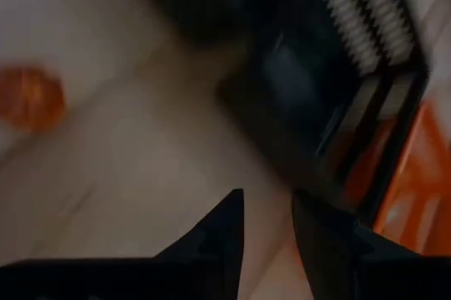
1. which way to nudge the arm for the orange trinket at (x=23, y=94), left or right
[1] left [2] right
[1] left
